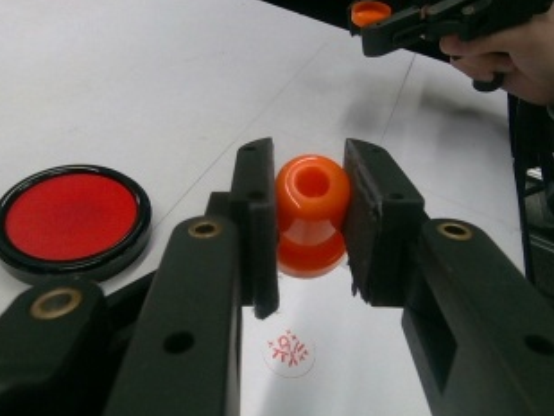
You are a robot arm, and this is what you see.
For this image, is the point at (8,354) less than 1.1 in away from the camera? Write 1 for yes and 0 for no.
0

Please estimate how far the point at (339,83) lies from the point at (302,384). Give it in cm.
28

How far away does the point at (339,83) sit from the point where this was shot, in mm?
358

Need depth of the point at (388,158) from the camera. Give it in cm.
10

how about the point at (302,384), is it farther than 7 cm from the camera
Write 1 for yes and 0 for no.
1

